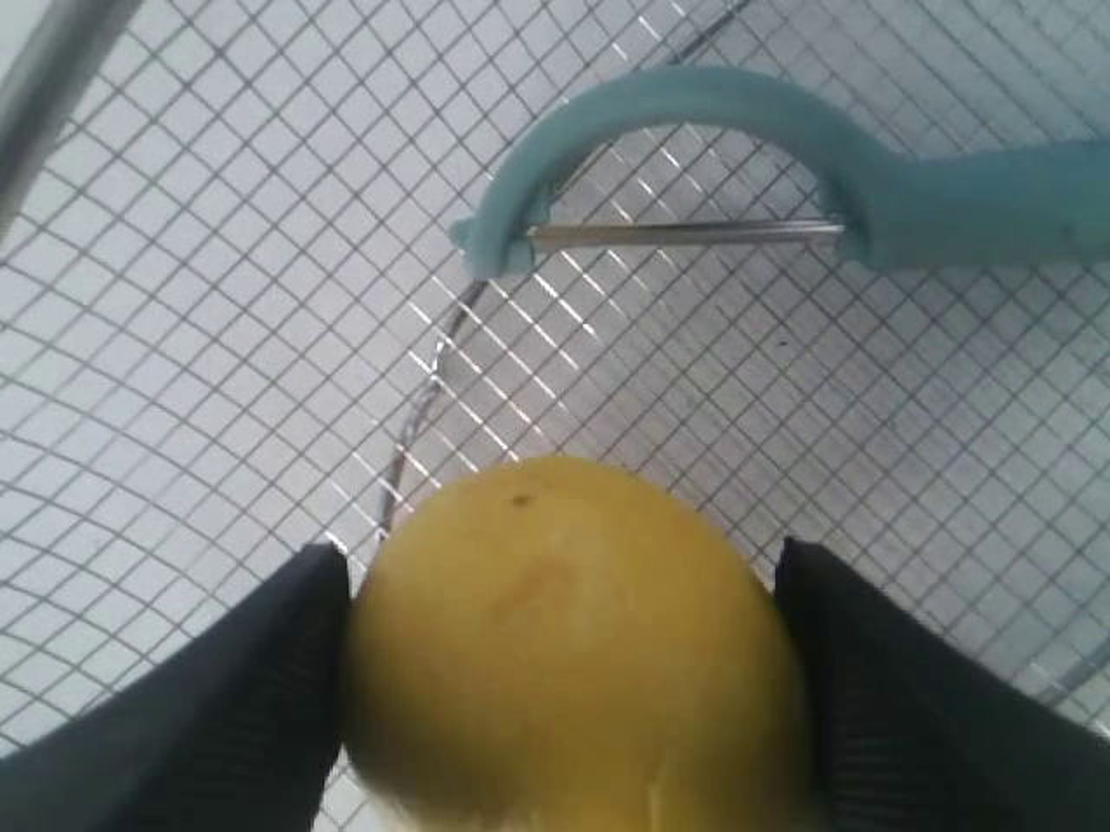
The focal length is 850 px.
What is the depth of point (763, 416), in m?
0.161
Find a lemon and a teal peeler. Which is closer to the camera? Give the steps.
Lemon: pixel (573, 663), depth ~ 8.6 cm
Teal peeler: pixel (1031, 207), depth ~ 13.9 cm
Depths: 8.6 < 13.9
Closer: lemon
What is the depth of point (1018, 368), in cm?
16.0
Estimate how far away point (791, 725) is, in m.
0.095
